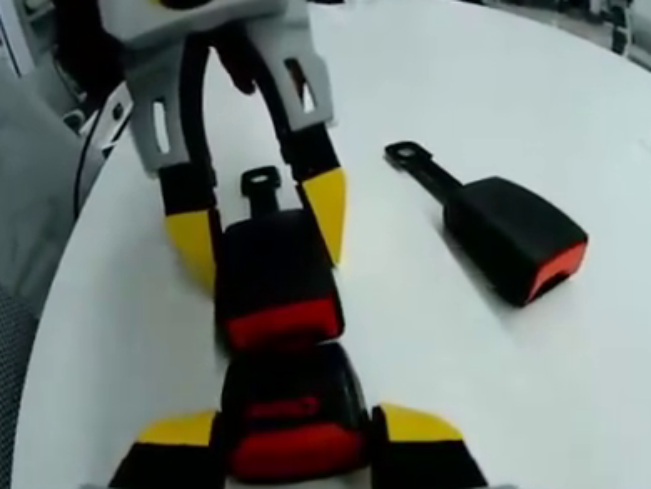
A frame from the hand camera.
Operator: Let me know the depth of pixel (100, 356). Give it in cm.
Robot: It's 14.8cm away.
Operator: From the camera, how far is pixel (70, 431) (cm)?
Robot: Looks like 11.7cm.
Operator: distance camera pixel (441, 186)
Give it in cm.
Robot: Looks like 21.2cm.
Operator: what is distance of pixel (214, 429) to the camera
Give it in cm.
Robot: Its depth is about 9.1cm.
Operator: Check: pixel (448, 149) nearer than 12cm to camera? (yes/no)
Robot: no
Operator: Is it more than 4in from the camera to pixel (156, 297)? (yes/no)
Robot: yes
